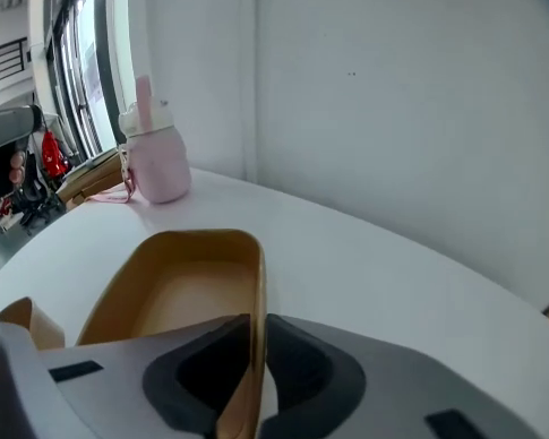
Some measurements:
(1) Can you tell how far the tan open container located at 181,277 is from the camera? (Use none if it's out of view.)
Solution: 14.8 cm
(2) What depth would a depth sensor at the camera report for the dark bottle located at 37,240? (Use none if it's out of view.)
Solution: none
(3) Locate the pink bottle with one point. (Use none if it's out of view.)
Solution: 157,160
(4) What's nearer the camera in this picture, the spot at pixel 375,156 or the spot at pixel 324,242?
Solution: the spot at pixel 324,242
